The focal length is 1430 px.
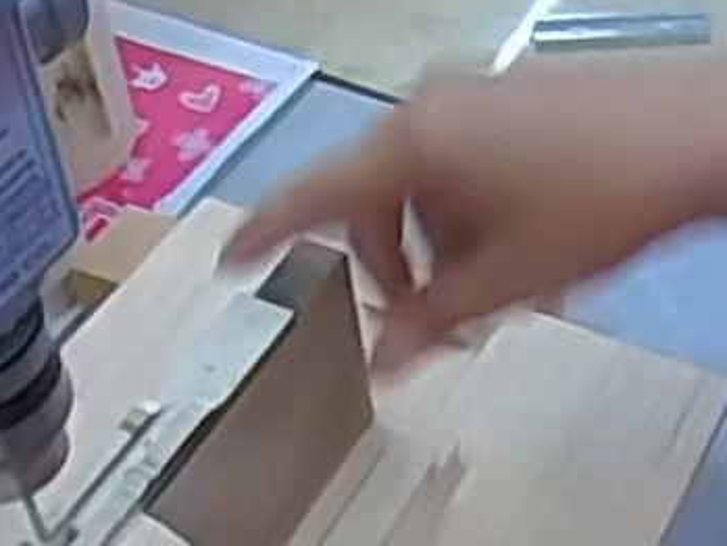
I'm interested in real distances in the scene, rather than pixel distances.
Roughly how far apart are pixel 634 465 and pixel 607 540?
29 mm

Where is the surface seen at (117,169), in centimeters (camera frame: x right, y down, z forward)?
(-10.3, -4.3, 61.1)

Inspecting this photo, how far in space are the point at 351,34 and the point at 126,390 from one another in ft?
0.77

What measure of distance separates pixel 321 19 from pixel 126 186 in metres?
0.13

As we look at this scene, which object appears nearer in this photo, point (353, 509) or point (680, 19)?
point (353, 509)

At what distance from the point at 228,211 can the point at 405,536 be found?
164mm

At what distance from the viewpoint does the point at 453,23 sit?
26.21 inches

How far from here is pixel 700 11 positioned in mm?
647

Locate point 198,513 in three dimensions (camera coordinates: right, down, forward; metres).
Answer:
(-0.042, 0.061, 0.373)

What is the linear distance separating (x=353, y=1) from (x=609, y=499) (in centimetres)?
31.4

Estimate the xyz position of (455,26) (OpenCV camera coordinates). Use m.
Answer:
(0.043, -0.115, 0.665)

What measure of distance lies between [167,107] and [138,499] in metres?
0.32

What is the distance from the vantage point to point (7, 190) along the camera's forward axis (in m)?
0.25

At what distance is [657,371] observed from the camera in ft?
1.54

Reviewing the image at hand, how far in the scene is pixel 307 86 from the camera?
64.2 centimetres

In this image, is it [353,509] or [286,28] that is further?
[286,28]

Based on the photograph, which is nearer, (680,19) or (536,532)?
(536,532)

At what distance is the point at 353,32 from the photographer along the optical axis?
2.162 feet

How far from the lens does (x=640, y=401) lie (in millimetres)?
463

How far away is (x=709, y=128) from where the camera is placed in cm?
35.0

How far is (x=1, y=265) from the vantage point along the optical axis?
0.839ft
